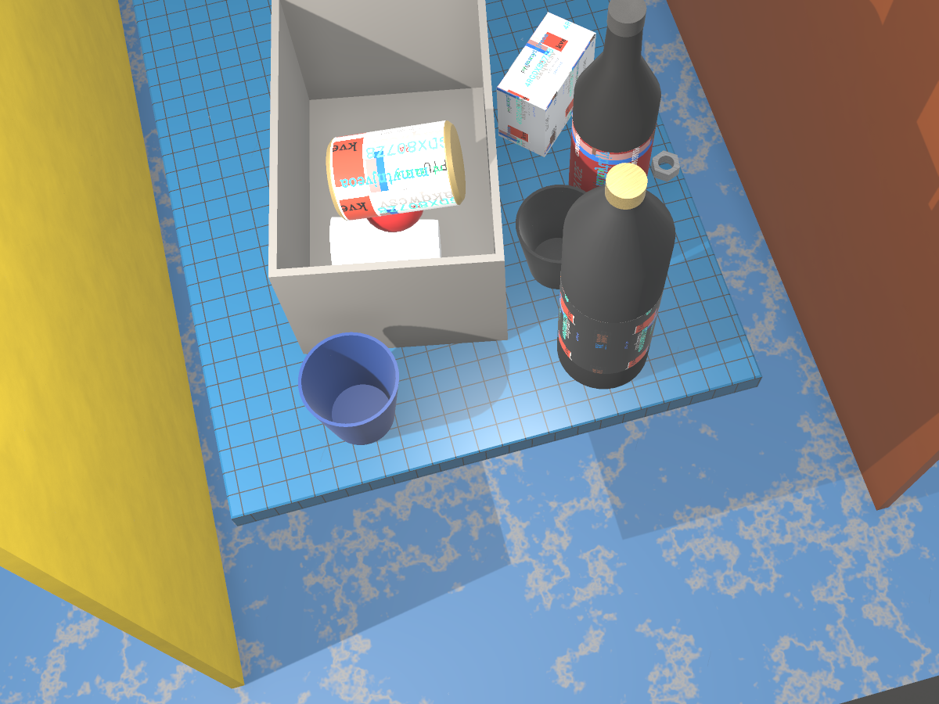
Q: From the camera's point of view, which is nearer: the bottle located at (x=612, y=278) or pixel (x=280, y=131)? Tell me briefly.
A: the bottle located at (x=612, y=278)
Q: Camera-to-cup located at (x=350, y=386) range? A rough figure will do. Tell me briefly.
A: Depth: 1142 millimetres.
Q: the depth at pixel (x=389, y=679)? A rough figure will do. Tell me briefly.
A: Estimated at 1812 millimetres.
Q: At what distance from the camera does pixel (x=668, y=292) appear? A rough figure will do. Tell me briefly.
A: Around 1169 millimetres.
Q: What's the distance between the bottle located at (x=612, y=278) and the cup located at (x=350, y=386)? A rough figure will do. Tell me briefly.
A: 329 millimetres
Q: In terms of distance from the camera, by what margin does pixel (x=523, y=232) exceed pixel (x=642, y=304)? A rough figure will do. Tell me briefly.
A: Close to 168 millimetres.
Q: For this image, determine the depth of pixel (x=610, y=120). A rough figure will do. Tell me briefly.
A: Roughly 1021 millimetres.
